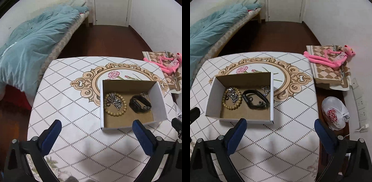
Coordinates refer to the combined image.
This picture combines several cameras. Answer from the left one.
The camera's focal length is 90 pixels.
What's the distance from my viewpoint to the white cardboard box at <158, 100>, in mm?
195 mm.

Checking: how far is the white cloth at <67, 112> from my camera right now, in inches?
10.3 in.

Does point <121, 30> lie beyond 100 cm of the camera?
Yep.

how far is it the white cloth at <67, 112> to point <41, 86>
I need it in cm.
17.4 cm.

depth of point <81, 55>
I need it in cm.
109.8 cm.

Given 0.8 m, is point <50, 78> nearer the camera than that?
Yep.

